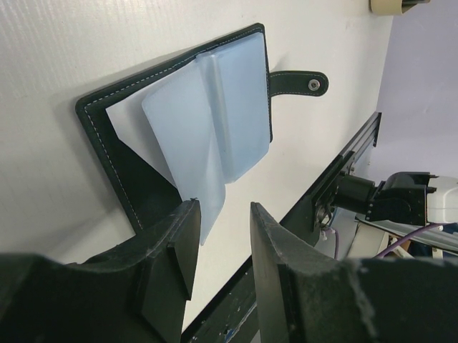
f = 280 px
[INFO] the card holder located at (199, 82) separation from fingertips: 7.5 centimeters
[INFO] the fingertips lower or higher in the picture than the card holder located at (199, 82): lower
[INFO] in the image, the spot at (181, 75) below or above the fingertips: above
